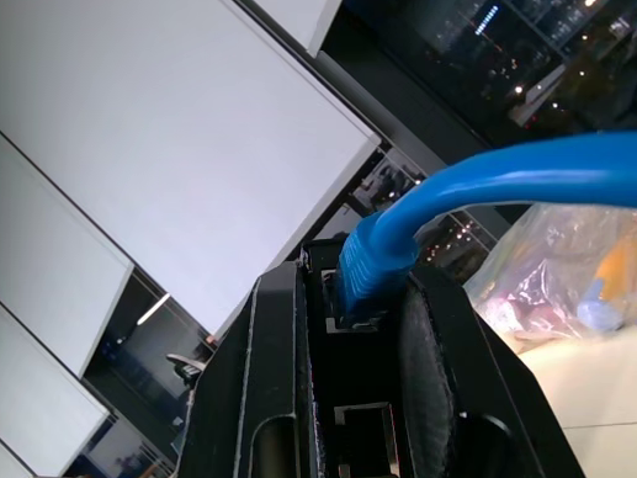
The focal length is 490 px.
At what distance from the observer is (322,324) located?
0.286ft

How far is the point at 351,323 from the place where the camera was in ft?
0.28

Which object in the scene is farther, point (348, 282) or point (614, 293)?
point (614, 293)

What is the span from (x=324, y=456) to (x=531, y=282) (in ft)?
1.53

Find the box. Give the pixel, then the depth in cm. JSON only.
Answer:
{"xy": [354, 446], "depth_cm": 8.7}

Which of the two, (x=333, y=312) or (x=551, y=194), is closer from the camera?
(x=551, y=194)

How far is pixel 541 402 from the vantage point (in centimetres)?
6.2

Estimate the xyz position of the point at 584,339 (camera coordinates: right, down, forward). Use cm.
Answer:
(24.7, 9.3, 45.4)

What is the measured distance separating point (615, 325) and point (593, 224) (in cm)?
12.4

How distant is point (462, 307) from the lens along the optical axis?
0.238 feet

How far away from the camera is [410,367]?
3.10 inches

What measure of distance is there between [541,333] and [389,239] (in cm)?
48.0

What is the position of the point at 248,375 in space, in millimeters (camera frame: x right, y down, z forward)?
(-9, 18, 63)

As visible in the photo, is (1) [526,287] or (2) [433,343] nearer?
(2) [433,343]

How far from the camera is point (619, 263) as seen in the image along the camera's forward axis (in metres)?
0.45

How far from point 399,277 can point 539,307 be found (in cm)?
46.4

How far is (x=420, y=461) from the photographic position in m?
0.07

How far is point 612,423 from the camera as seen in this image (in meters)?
0.36
